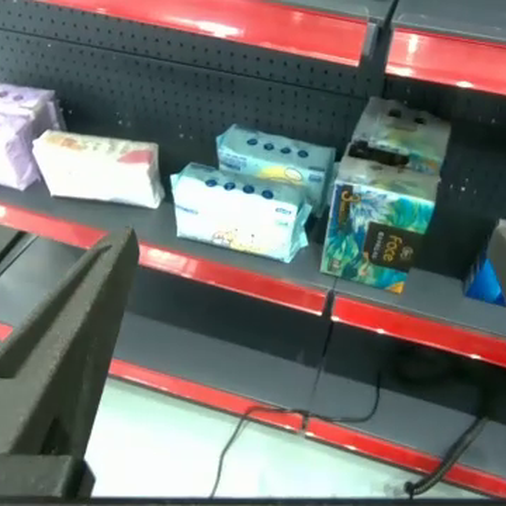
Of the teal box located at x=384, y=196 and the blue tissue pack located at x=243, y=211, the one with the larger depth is the blue tissue pack.
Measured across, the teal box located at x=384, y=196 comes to 0.13 metres.
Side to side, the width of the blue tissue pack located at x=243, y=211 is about 0.12 metres.
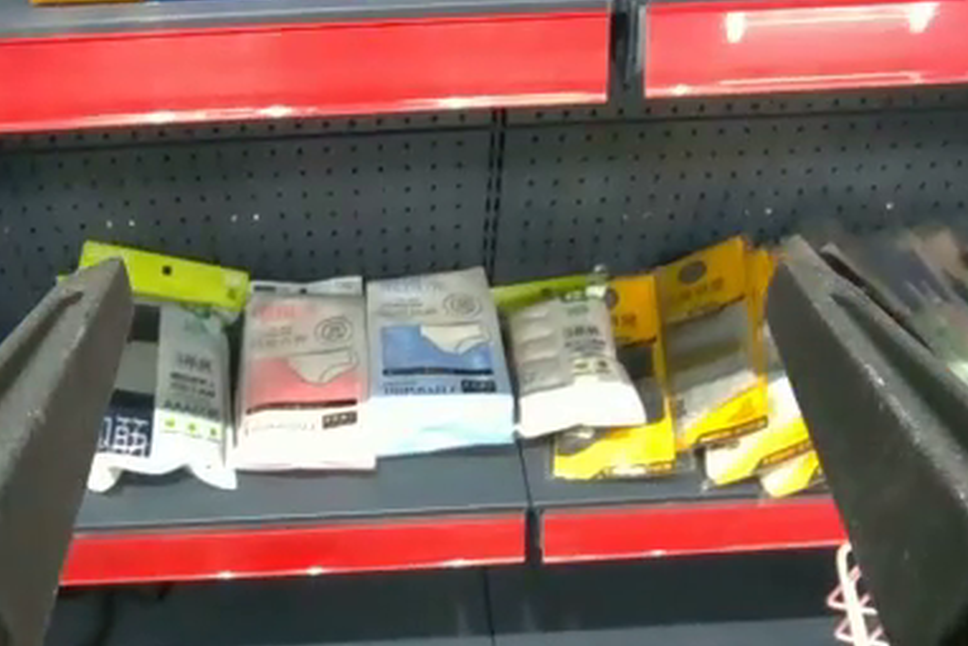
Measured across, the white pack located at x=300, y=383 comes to 0.11 metres.
